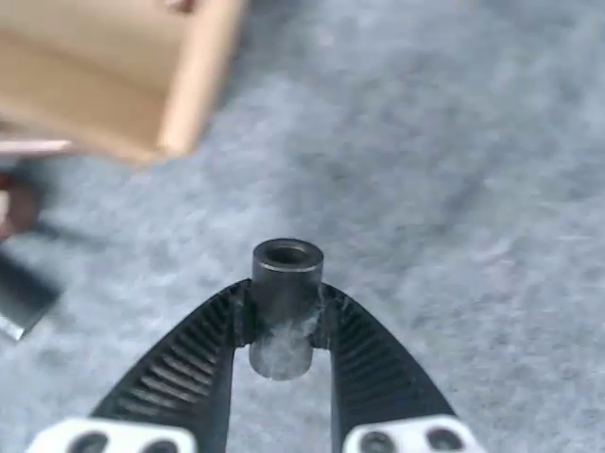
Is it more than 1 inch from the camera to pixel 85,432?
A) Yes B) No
A
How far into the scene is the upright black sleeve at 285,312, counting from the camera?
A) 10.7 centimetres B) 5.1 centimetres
A
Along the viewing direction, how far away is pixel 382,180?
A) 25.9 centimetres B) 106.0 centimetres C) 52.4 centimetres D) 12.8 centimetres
D
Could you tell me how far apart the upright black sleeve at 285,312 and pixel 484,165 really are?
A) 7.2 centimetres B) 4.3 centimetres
A
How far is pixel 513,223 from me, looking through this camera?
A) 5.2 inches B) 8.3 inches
A
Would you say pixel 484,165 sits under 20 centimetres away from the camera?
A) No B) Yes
B
